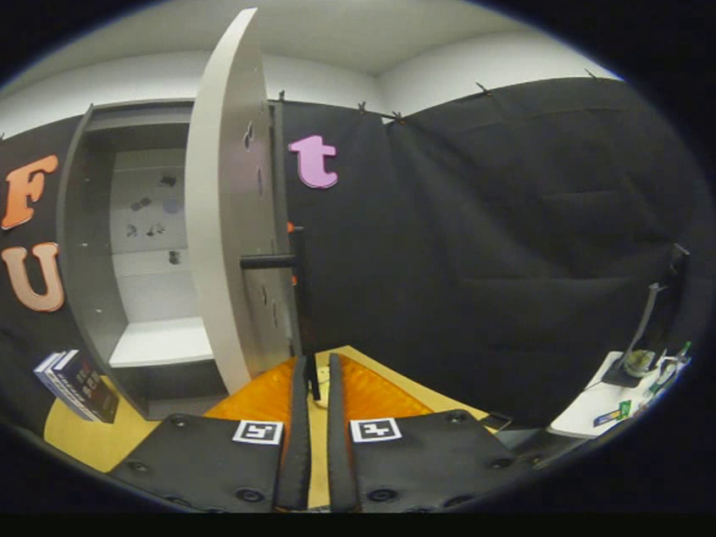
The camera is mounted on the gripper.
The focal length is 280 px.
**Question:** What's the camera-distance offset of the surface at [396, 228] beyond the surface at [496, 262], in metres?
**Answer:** 0.245 m

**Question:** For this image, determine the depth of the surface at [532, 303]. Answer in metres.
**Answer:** 0.948 m

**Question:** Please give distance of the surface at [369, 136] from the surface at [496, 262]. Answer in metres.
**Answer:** 0.869 m

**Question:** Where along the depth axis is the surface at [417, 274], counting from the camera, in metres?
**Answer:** 1.297 m

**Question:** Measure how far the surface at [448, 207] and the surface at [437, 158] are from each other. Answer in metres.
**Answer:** 0.271 m

